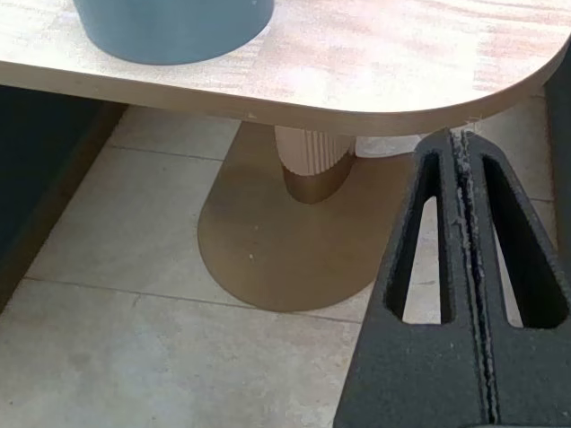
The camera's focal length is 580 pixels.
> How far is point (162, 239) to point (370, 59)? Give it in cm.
Roughly 87.3 cm in a straight line.
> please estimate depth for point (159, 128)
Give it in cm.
Approximately 132.9 cm.
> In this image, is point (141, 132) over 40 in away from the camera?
Yes
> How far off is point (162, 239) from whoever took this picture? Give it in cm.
That's 115.9 cm.
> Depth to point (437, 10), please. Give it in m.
0.367 m from the camera.
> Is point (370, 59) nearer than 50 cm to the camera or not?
Yes
